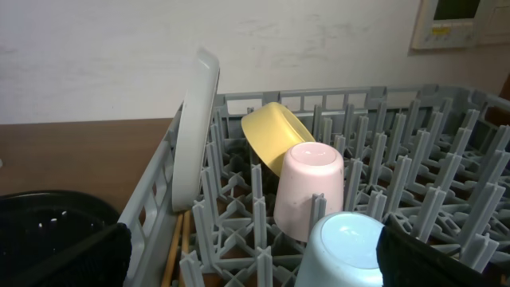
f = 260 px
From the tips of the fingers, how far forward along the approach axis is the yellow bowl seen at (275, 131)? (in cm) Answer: 21.2cm.
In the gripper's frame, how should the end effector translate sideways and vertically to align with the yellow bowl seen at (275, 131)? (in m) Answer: 0.025m right, 0.043m down.
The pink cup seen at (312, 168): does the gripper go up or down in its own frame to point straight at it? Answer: Down.
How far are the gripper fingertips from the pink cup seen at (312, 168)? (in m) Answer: 0.160m.
